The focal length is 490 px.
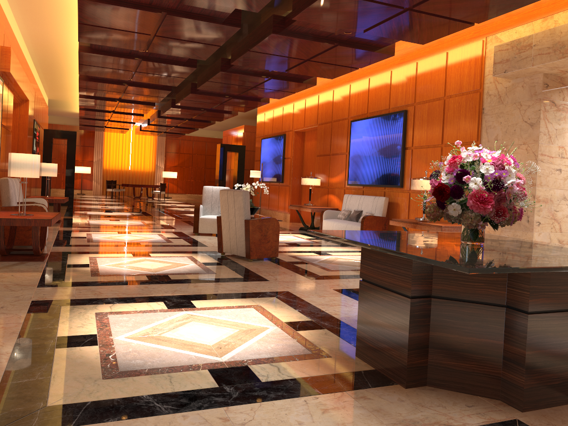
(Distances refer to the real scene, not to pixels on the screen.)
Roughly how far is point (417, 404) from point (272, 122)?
44.8ft

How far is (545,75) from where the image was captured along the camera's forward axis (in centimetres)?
657

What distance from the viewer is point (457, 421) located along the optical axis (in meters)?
2.28

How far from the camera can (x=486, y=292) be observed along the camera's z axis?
2570mm

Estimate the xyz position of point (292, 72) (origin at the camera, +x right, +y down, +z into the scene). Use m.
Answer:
(0.16, -2.37, 9.69)

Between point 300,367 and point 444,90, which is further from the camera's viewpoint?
point 444,90

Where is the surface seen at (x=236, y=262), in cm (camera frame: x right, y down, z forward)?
(-64, 92, 653)

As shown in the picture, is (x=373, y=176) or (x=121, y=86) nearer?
(x=373, y=176)

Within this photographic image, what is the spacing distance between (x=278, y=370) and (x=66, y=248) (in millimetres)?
5166

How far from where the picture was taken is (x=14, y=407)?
2197 millimetres

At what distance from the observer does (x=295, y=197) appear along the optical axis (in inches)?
560

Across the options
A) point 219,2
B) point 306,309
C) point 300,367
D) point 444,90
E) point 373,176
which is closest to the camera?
point 300,367

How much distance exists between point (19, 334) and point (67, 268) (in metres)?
2.42

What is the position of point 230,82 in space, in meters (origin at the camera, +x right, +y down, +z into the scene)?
(-1.19, -2.46, 10.96)

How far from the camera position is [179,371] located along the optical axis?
2.70 m

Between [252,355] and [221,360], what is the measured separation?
0.21 meters

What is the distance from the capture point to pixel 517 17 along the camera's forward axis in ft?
22.9

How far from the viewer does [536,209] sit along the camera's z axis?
260 inches

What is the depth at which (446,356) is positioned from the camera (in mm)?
2644

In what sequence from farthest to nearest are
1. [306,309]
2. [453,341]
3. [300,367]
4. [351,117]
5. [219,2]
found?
[351,117] > [219,2] > [306,309] > [300,367] > [453,341]

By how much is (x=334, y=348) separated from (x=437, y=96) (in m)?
6.27

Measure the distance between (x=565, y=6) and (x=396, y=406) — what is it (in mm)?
5990

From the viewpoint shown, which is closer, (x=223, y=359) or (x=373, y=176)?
(x=223, y=359)
